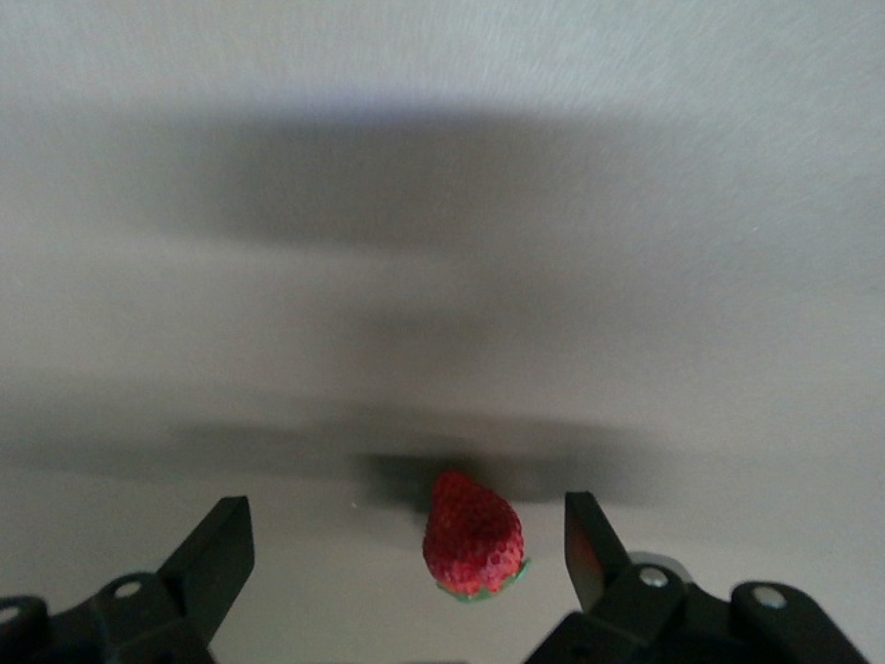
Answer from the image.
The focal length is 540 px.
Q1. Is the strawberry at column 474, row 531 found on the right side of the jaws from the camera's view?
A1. Yes.

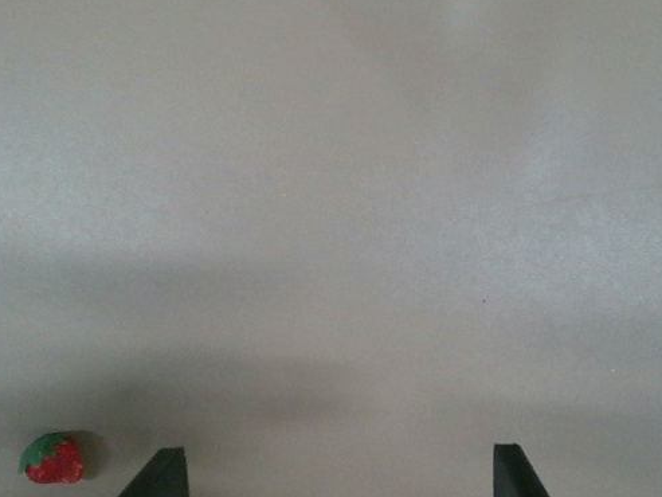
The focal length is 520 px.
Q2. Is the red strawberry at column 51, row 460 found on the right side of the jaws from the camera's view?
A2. No.

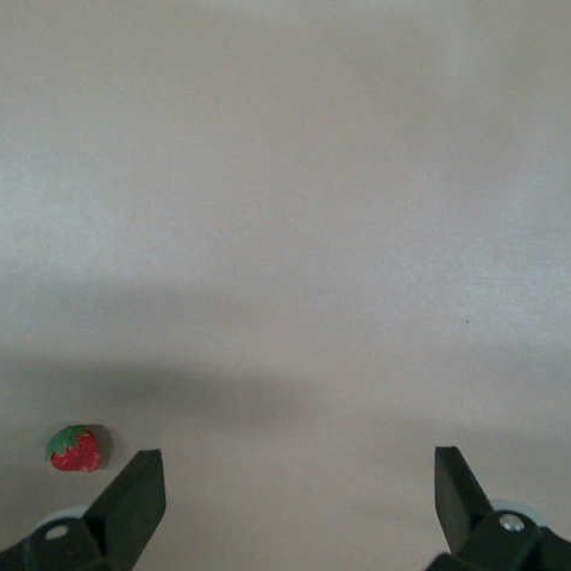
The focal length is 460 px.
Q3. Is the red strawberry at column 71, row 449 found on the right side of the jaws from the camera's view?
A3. No.

